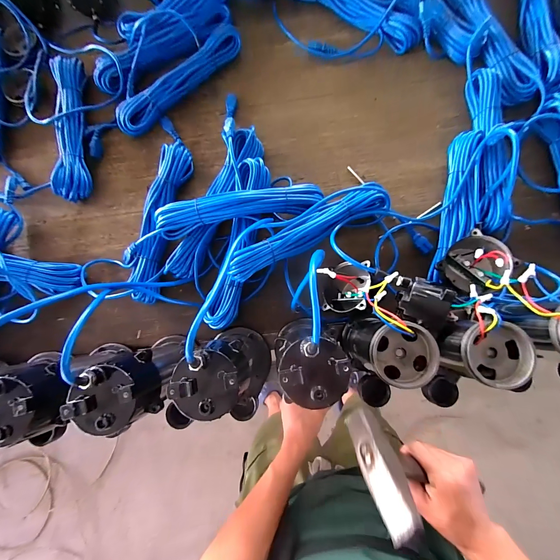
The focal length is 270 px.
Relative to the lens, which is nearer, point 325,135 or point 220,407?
point 220,407

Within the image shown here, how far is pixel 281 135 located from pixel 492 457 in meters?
1.973

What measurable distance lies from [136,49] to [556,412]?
212.4cm

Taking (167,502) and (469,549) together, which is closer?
(469,549)

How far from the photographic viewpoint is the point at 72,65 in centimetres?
63.9

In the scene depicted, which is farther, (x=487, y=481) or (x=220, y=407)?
(x=487, y=481)

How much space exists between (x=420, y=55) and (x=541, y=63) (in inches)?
9.90

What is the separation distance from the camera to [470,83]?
1.923 feet

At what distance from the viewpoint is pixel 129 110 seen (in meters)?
0.611

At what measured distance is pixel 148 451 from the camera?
4.352 ft

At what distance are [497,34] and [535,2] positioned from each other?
0.458ft

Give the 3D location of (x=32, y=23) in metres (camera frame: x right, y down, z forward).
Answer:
(-0.618, -0.641, 0.669)

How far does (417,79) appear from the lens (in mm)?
657

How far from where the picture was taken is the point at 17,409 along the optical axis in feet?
1.077

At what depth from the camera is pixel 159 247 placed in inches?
22.42

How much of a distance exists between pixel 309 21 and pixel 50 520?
2.285 metres

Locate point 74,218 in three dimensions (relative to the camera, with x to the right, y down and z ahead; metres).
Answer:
(-0.492, -0.146, 0.640)

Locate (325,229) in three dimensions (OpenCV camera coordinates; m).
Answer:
(0.090, -0.101, 0.537)

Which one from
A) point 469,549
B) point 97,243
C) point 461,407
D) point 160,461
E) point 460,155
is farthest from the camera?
point 461,407

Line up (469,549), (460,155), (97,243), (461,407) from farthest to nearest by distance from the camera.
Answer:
(461,407) > (97,243) > (460,155) > (469,549)

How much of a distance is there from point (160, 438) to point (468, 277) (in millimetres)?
1484

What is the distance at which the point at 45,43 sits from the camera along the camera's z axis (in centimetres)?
65.5

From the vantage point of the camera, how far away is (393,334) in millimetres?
389
